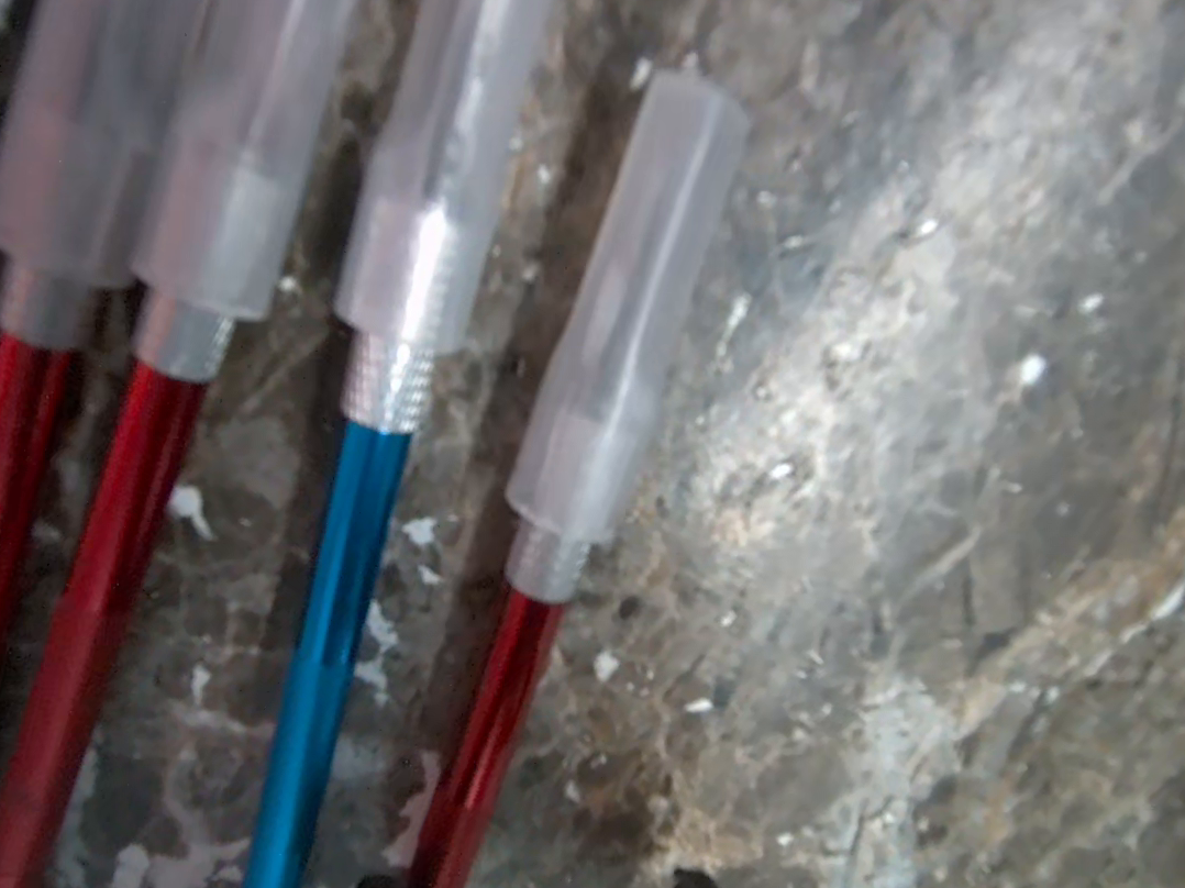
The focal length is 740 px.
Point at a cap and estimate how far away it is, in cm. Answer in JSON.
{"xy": [605, 383], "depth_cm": 7.5}
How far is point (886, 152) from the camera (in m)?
0.07
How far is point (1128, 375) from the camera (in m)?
0.08
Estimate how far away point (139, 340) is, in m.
0.07
